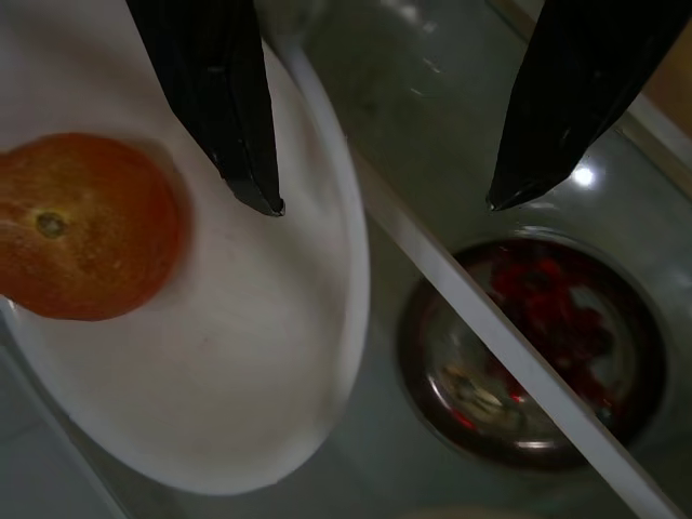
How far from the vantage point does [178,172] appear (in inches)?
6.20

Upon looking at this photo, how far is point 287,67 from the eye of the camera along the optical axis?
0.307 ft

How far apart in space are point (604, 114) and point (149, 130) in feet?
0.46

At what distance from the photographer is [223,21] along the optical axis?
0.211 ft

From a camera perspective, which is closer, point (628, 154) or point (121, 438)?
point (121, 438)

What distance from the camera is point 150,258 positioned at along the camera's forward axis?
0.15 meters

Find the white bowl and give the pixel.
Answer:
[271, 433]

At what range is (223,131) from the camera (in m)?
0.07

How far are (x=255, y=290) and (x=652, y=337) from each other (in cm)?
25.6

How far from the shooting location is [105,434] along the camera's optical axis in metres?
0.16

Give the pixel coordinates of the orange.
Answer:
(81, 227)

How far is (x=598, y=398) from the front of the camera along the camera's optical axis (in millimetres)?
308

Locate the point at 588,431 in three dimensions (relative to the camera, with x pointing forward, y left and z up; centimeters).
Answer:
(13.1, -7.4, -5.1)

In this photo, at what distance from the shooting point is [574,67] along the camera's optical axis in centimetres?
7.0

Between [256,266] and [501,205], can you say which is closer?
[501,205]

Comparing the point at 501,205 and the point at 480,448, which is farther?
the point at 480,448

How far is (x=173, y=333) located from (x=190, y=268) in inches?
1.09

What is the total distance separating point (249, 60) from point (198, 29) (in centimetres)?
1.2

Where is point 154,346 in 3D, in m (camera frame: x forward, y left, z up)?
(0.172, 0.078, -0.032)
